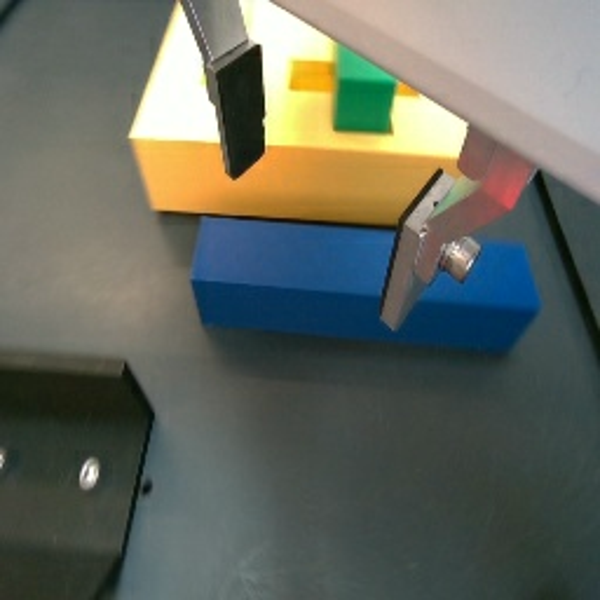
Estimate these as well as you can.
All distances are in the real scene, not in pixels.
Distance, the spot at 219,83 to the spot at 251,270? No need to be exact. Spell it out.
Eighty-three millimetres

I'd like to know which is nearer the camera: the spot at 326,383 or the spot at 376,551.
The spot at 376,551

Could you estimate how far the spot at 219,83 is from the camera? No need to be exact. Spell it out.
One hundred forty-seven millimetres

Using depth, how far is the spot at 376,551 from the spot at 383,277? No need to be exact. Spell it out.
One hundred nine millimetres

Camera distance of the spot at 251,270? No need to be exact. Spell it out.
Two hundred ten millimetres

